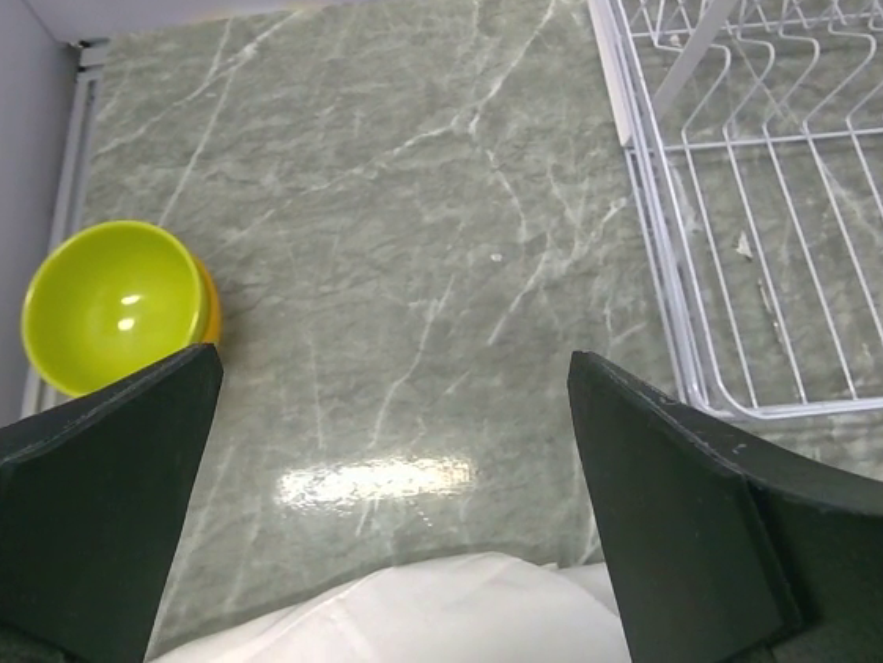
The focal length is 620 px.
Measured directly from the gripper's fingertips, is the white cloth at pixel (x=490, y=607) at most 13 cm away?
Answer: No.
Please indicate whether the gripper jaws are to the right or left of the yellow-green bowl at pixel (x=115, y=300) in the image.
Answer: Right.
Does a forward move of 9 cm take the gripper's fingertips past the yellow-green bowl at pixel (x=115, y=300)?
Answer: No.
